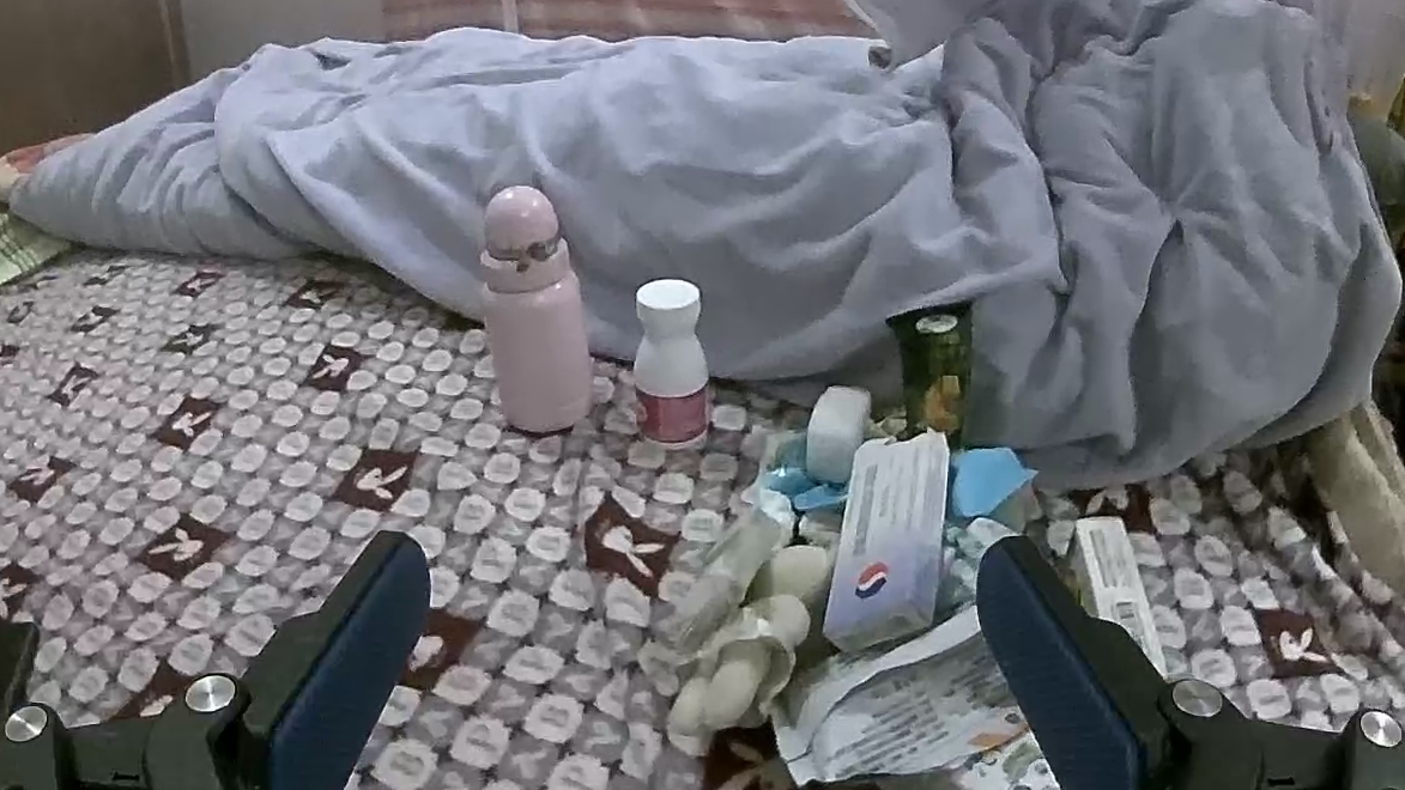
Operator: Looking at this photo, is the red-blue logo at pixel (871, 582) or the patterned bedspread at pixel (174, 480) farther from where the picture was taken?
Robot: I'd go with the patterned bedspread.
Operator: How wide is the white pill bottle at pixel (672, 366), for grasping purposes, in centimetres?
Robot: Around 4.7 centimetres across.
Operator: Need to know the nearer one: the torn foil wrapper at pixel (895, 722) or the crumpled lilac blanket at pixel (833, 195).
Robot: Pretty sure it's the torn foil wrapper.
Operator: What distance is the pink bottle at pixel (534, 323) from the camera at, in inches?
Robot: Around 18.5 inches.
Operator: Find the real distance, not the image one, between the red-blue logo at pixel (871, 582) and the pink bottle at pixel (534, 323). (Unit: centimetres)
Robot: That's roughly 27.5 centimetres.
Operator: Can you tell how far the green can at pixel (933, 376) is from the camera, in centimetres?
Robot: 40.9 centimetres from the camera.
